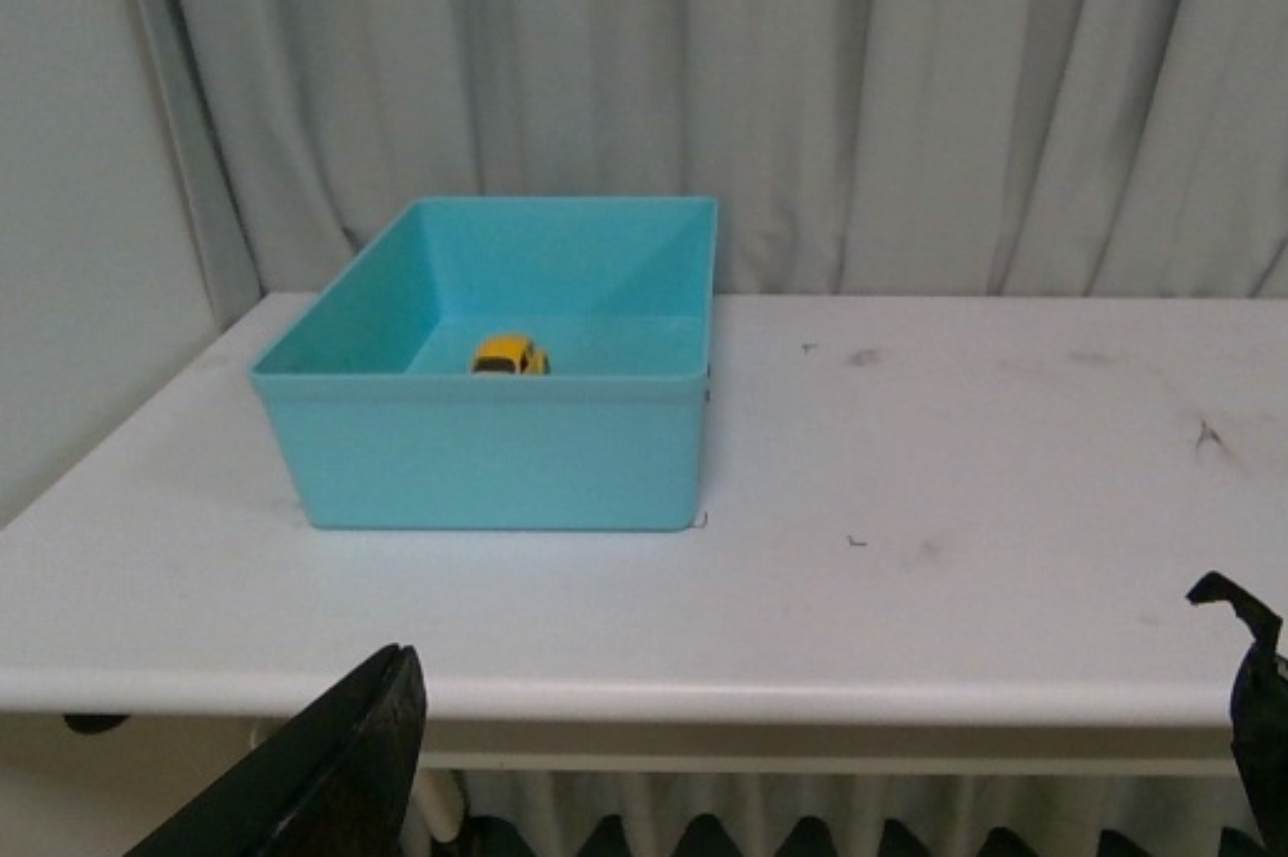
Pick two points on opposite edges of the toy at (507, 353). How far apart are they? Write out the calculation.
Actual size ~ 5.0 cm
Endpoints: (474, 353), (546, 353)
Size in pixels = 546 - 474 = 72 px
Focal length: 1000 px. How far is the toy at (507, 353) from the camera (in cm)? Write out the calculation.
Depth = focal length * actual size / size in pixels = 1000 * 5.0 / 72 = 69.4 cm
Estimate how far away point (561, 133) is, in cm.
72.0
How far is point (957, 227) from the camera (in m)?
0.740
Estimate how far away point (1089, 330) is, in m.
0.805
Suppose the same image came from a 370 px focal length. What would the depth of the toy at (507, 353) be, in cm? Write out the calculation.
Depth = focal length * actual size / size in pixels = 370 * 5.0 / 72 = 25.7 cm
